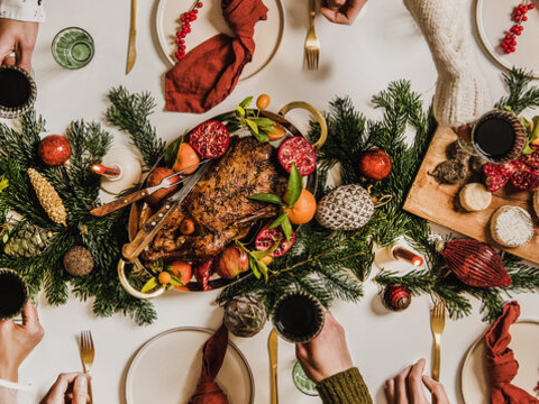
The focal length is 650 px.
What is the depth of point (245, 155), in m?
1.180
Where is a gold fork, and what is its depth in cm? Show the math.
Pixel: (436, 334)
Edges: (434, 379), (439, 300)
Apparent size = √((439 − 434)² + (379 − 300)²) = 79 px
True size ≈ 15.3 cm
Depth = focal length × true size ÷ apparent size = 650 × 15.3 ÷ 79 = 125.9 cm
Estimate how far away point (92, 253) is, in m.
1.232
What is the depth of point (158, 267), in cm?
120.9
